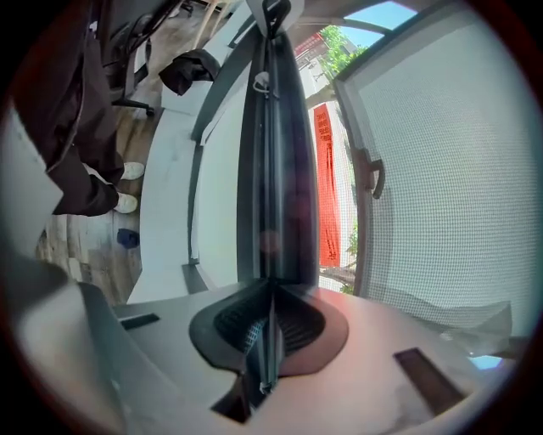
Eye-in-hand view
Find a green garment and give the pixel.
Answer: This image doesn't seem to have a green garment in it.
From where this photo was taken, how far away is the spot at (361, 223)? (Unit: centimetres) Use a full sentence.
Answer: The distance between the lens and the spot at (361, 223) is 30.3 centimetres.
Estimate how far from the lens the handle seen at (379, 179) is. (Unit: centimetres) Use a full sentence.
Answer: The distance from the camera to the handle seen at (379, 179) is 24.9 centimetres.
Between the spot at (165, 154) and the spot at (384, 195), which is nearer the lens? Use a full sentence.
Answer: Of the spot at (384, 195) and the spot at (165, 154), the one in front from the camera's view is the spot at (384, 195).
